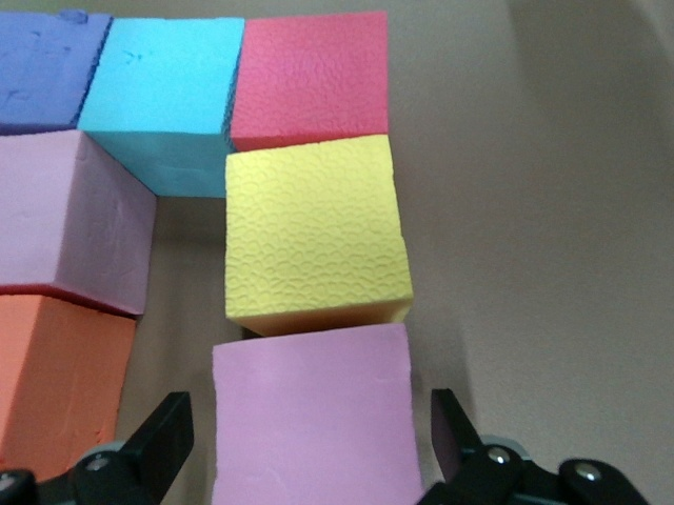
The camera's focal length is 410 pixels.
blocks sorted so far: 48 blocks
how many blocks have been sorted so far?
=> 48 blocks
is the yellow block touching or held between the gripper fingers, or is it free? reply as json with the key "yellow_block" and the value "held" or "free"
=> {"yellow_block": "free"}
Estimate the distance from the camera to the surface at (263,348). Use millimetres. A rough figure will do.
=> 124
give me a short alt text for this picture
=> colourful foam blocks near black gripper fingers
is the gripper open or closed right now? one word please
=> open
